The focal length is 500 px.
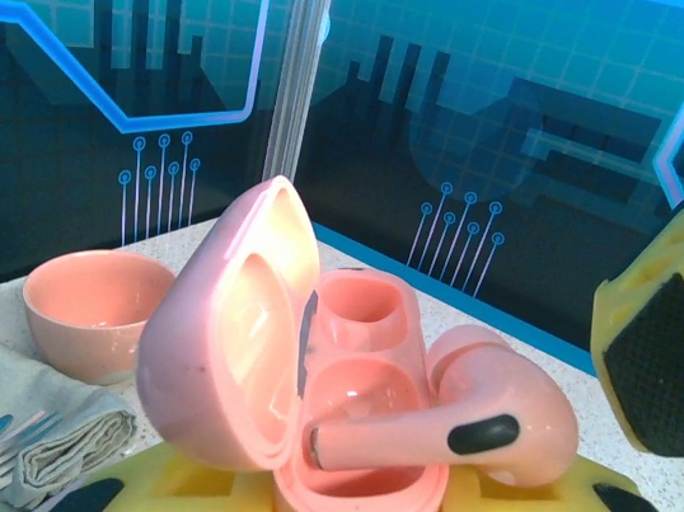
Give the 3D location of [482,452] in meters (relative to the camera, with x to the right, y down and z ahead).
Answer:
(0.015, 0.022, 0.054)

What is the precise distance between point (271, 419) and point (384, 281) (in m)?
0.045

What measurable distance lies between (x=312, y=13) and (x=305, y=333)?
70.8cm

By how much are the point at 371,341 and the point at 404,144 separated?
0.651m

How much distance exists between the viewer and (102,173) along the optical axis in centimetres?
55.1

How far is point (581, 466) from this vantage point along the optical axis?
0.066 meters

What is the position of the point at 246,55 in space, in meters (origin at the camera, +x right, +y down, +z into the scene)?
(-0.129, -0.271, 0.662)

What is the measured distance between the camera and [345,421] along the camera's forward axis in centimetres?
6.3

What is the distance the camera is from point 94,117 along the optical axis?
1.689ft

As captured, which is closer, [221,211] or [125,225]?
[125,225]

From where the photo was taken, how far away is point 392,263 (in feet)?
2.487

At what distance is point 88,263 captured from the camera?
1.424 ft

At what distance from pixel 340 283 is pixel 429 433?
0.150 feet

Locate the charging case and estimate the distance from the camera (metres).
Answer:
(356,389), 0.074 metres

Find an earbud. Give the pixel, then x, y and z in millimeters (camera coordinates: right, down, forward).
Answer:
(450, 433), at (12, 20, 55)

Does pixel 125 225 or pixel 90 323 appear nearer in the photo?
pixel 90 323

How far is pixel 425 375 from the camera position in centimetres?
7.4

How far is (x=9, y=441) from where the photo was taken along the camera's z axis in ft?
1.063

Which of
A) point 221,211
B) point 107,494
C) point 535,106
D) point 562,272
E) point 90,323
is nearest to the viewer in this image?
point 107,494
